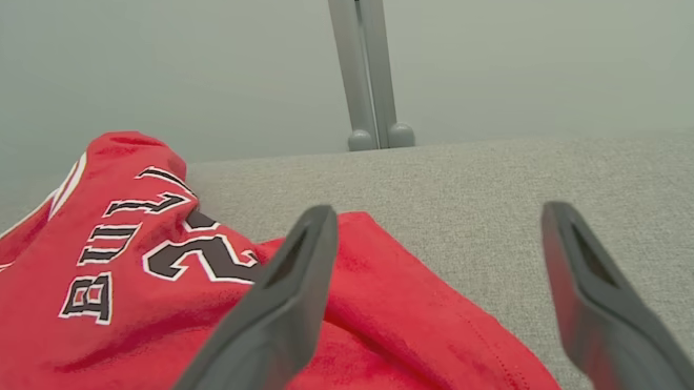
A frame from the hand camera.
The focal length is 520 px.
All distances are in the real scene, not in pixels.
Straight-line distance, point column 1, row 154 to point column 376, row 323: 0.766 m.
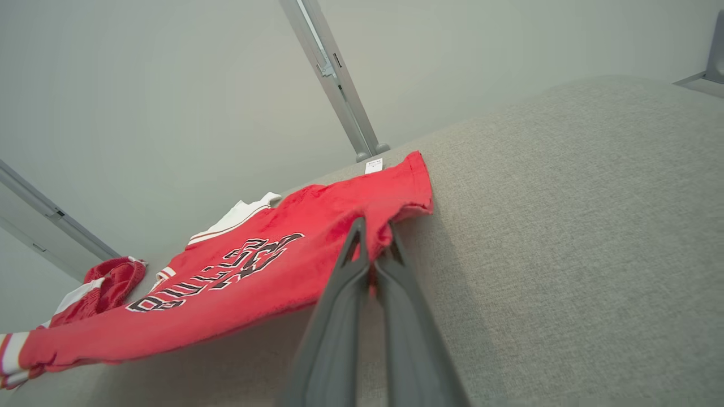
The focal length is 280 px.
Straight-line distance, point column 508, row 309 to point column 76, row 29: 0.895 m.
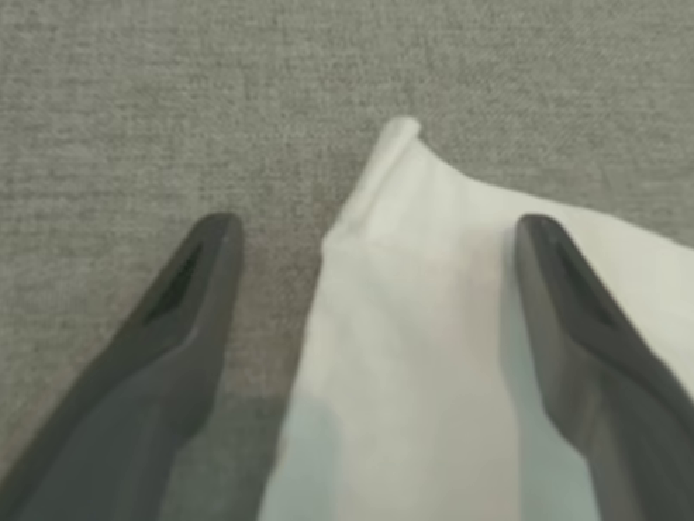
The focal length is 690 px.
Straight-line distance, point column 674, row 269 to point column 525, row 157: 0.028 m.
